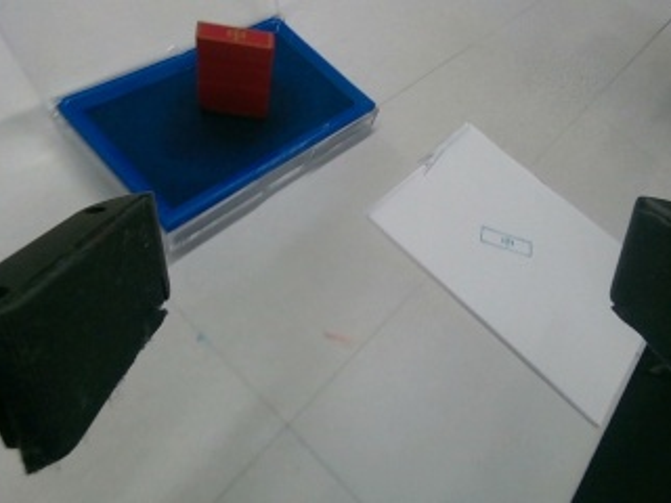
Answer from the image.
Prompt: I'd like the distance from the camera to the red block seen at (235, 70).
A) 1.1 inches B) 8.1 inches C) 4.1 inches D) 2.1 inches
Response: B

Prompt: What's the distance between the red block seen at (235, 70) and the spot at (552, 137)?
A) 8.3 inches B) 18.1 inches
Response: A

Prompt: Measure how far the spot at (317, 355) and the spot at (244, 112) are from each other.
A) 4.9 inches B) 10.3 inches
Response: A

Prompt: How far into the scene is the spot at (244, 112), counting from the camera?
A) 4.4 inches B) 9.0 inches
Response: B

